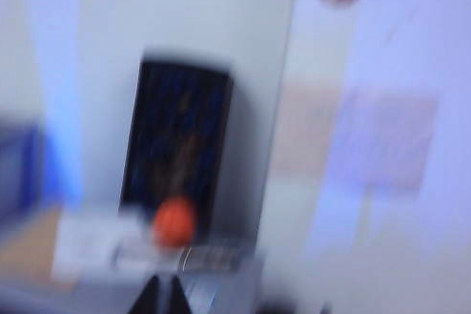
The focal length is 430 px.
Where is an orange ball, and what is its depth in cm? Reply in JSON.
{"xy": [174, 220], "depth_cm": 73.8}
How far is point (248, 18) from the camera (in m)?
1.03
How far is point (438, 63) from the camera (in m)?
0.80
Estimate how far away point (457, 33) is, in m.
0.78
